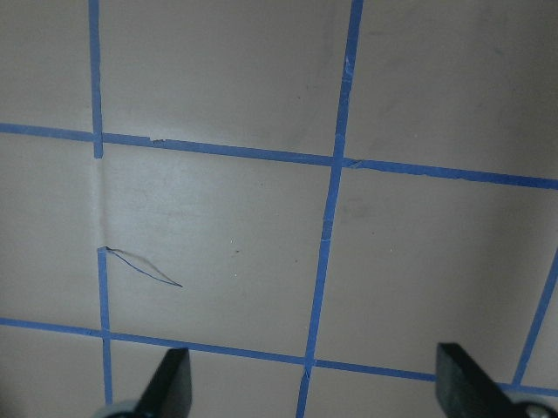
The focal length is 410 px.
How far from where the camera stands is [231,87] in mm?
390

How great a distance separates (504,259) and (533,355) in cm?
12.7

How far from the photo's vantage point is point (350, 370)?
1.561 feet

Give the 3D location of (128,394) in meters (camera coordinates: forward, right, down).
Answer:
(0.514, -0.193, 0.236)

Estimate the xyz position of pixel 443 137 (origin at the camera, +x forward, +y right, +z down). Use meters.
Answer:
(0.388, 0.155, -0.069)

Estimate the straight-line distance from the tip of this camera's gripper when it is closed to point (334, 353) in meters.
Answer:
0.33

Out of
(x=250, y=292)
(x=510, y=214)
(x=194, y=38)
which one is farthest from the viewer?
(x=250, y=292)

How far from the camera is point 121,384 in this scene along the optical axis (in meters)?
0.51

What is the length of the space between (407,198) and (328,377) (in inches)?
9.20

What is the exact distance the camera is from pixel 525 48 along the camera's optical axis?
0.36m

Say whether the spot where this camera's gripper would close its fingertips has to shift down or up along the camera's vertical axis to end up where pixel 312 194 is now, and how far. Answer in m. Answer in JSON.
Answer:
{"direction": "up", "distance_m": 0.072}

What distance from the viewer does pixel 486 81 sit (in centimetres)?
37.0

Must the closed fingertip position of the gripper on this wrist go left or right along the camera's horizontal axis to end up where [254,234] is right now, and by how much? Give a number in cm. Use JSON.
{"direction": "left", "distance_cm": 4.0}

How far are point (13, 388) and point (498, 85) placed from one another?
2.198 feet

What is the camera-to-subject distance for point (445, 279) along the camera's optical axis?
1.416 feet

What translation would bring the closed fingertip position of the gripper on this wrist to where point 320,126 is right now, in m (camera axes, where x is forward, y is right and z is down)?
(0.234, 0.027, -0.138)

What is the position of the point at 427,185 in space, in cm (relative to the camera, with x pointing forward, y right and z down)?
(40.3, 14.6, -2.3)

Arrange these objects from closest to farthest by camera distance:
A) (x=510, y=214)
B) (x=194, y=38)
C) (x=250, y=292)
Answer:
(x=194, y=38) → (x=510, y=214) → (x=250, y=292)

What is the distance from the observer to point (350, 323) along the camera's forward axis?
45.7cm

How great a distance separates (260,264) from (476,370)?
331 millimetres

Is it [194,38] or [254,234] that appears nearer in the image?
[194,38]

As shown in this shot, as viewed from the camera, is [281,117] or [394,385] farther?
[394,385]

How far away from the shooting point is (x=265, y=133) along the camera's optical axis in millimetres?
400

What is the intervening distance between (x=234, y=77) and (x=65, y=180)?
0.21 metres

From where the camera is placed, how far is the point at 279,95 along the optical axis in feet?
1.27

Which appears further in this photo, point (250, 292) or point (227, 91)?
point (250, 292)

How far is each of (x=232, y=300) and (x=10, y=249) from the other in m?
0.26
